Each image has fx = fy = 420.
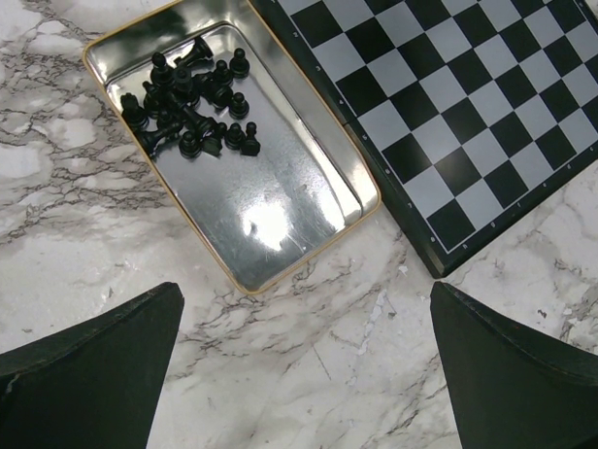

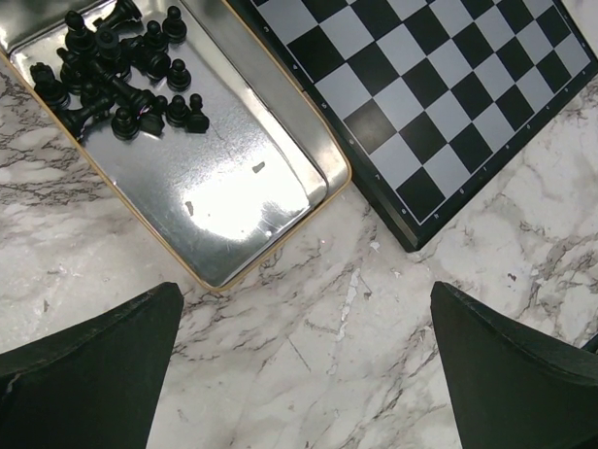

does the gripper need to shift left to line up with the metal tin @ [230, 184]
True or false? True
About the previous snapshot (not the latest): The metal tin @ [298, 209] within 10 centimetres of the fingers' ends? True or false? False
